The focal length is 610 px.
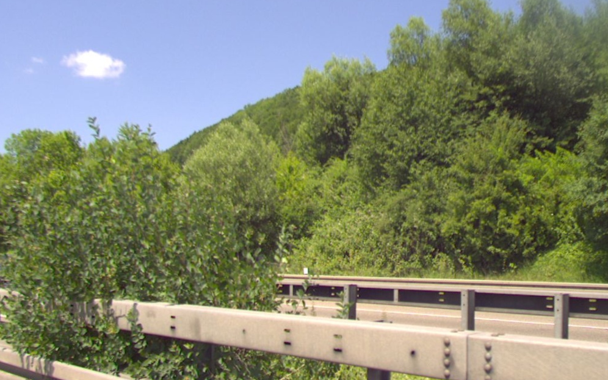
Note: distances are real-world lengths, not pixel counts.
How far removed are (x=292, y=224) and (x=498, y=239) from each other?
22960 millimetres

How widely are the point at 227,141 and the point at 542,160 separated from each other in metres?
19.1

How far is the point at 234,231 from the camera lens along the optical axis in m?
4.10

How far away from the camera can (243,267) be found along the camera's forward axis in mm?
4130

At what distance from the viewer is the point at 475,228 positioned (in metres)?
26.9

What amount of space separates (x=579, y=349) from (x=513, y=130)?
19.1m

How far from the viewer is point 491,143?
2687 centimetres

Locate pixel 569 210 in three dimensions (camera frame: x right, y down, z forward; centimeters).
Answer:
(988, 70, 2190)

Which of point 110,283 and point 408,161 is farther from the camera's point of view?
point 408,161

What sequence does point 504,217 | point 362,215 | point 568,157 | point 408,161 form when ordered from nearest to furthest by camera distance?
point 504,217, point 568,157, point 408,161, point 362,215

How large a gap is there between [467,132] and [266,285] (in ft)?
92.5

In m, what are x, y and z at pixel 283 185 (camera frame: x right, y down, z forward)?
(-1.19, -0.24, 38.04)

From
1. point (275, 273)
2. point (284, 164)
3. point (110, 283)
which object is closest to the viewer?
point (110, 283)

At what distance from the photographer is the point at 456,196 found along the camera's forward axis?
26.9m

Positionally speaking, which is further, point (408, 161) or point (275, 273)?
point (408, 161)

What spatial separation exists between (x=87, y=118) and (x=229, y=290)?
1.71 meters

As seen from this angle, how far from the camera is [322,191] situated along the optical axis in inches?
1594

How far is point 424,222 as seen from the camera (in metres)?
28.1

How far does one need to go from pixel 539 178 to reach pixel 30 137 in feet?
174

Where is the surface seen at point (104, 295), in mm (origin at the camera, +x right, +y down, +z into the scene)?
(-1396, 730, 4389)

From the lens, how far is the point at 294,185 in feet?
124

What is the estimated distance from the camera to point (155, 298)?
4.11m

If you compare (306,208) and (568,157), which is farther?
(306,208)
